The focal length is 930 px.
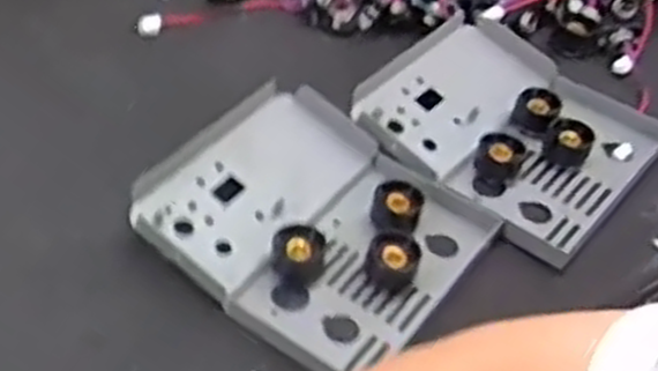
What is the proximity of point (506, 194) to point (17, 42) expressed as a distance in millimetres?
361

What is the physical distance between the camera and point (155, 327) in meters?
0.494

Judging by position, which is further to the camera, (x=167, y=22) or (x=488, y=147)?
(x=167, y=22)

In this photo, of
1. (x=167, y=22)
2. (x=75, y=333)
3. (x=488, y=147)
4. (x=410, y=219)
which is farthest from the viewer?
(x=167, y=22)

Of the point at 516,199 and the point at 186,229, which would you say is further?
the point at 516,199

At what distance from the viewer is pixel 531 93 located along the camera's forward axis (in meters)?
0.663

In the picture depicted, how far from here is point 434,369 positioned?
360 millimetres

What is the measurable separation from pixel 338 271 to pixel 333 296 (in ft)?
0.064

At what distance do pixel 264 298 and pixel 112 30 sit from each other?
276mm

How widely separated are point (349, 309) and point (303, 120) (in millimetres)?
141

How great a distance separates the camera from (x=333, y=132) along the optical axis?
1.993 ft

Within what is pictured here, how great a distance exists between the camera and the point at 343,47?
71.2cm

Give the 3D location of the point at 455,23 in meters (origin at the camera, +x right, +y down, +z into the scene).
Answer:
(0.094, -0.121, 0.703)

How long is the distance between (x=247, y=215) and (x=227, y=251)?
0.030 m

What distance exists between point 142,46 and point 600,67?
1.157 feet

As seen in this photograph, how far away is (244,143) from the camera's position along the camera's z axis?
1.885 feet

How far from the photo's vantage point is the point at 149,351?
0.480 metres

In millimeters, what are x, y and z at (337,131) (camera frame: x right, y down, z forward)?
(6, -35, 606)

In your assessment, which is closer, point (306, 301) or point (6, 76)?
point (306, 301)

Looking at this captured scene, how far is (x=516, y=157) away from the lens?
611mm

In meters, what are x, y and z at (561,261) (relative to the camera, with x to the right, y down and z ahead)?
(0.139, 0.046, 0.567)

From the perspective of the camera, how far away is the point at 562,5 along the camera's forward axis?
767 millimetres

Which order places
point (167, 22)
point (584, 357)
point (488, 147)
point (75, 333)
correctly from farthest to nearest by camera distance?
point (167, 22)
point (488, 147)
point (75, 333)
point (584, 357)
